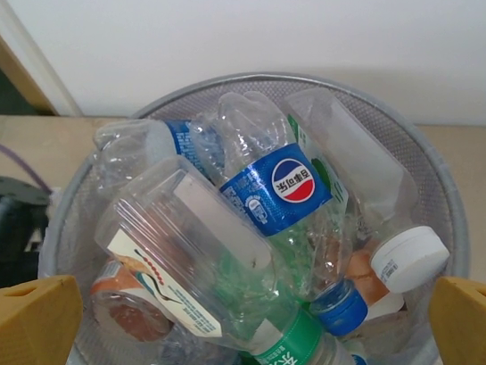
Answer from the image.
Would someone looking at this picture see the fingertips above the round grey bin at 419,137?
No.
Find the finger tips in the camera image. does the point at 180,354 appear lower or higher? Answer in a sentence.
In the camera image, the point at 180,354 appears lower than the finger tips.
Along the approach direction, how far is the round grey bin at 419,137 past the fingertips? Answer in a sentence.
For the fingertips to be even with the round grey bin at 419,137, the arm must advance 15.6 cm.
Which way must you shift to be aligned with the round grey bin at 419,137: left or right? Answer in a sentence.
In this image, the round grey bin at 419,137 sits on the gripper's right.
